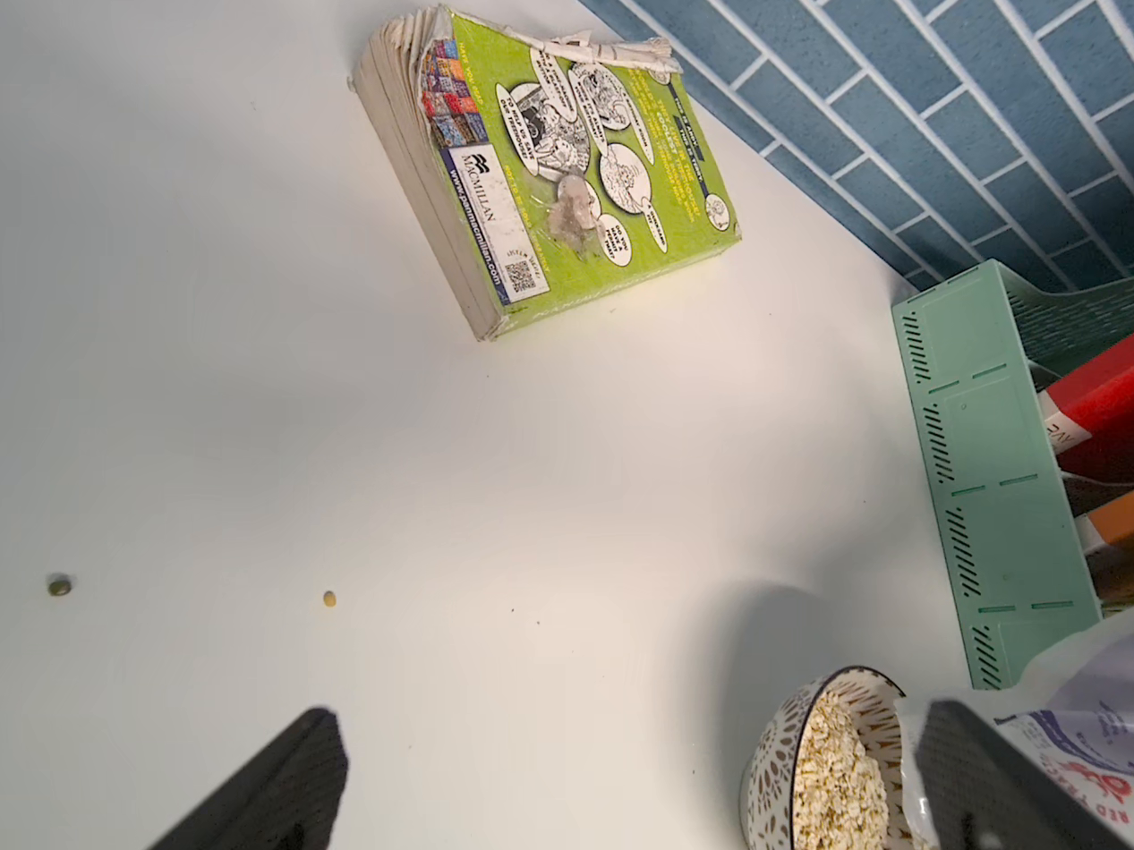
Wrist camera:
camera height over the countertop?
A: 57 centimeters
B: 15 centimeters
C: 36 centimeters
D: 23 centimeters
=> D
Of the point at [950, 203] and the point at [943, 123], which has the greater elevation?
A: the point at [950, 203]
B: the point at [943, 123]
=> B
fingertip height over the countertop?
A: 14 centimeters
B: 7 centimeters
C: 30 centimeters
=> A
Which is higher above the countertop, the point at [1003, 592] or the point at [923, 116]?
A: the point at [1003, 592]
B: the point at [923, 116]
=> B
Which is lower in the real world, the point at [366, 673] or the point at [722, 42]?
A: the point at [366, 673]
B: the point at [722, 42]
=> A
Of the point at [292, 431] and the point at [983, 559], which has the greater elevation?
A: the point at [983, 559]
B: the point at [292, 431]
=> A
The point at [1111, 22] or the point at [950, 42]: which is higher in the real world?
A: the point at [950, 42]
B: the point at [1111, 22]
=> B
